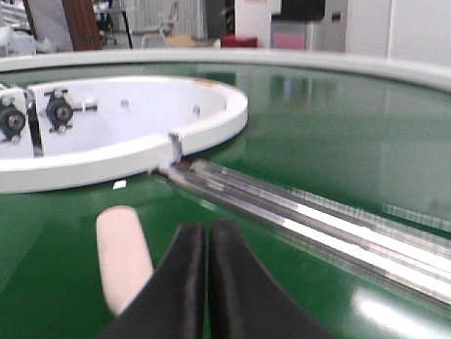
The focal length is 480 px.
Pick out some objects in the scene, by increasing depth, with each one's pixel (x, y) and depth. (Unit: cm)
pale pink oblong object: [125, 264]; 35.6 cm
black round knob: [15, 121]; 104.0 cm
black round knob: [59, 111]; 111.0 cm

